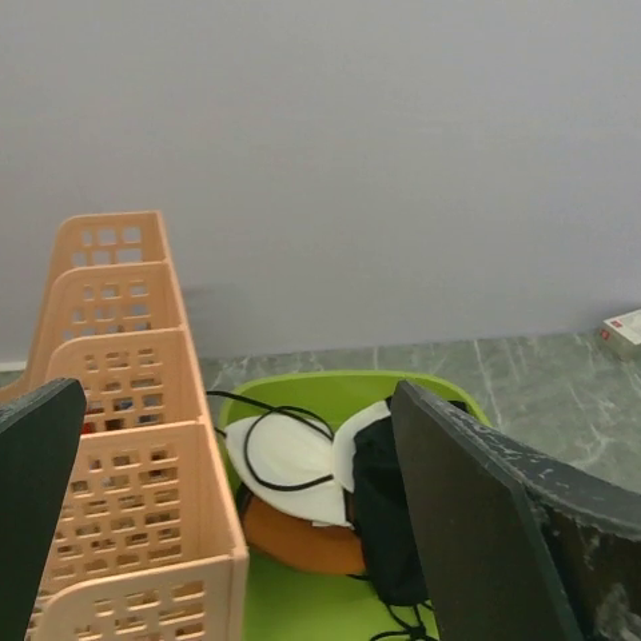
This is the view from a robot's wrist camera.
1. What lateral offset separates the green tray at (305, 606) from the gripper's fingertips? Reply in plain English.
Something like 4.6cm to the right.
2. What's the depth to the green tray? Reply in plain English.
Around 50.1cm.
